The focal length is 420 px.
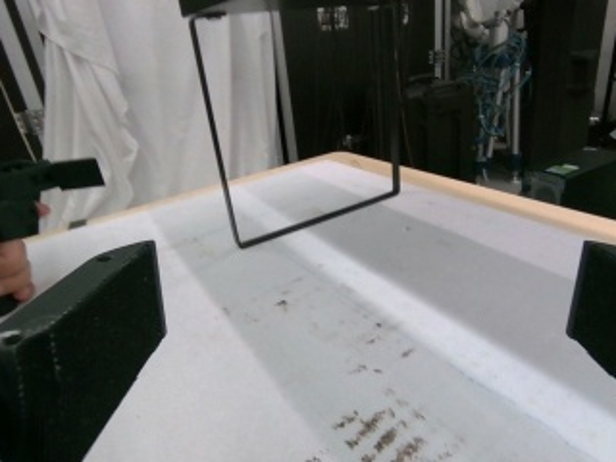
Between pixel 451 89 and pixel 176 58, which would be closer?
pixel 176 58

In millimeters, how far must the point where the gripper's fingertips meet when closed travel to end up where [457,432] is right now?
136

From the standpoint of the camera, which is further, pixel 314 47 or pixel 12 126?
pixel 314 47

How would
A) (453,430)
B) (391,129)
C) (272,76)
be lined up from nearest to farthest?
(453,430) < (391,129) < (272,76)

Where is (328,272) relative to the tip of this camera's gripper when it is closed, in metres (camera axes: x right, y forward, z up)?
(0.003, 0.237, -0.028)

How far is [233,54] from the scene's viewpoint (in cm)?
175.8

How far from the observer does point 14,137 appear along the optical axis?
155.7 centimetres

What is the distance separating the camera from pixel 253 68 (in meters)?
1.791

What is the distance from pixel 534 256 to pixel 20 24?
1769 mm

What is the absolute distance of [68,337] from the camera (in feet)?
0.211

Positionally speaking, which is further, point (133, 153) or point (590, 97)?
point (590, 97)

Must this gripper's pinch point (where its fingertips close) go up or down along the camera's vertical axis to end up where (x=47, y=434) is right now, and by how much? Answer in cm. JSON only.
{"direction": "down", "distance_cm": 2.2}

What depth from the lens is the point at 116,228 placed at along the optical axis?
0.499 meters

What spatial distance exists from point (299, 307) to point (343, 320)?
3.8 cm

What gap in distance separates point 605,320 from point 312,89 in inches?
80.65

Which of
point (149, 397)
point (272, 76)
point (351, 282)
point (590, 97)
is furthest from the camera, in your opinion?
point (590, 97)

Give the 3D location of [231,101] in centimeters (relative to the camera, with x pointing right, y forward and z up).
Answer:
(-32.5, 181.6, 56.0)

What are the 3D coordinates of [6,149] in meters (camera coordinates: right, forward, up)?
(-1.092, 1.559, 0.297)

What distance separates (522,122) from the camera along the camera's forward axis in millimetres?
2275

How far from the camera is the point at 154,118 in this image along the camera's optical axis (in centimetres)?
172.4

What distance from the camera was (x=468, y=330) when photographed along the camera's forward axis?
0.260m

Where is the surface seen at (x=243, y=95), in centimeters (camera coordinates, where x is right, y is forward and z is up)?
(-27.6, 181.9, 58.6)

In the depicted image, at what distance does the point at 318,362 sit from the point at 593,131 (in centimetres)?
318.1

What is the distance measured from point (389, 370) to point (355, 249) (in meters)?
0.154

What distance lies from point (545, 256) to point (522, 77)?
7.255 feet

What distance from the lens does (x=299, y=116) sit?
6.628ft

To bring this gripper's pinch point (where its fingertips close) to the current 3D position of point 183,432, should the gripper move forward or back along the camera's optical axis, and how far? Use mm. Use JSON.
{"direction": "forward", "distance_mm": 107}
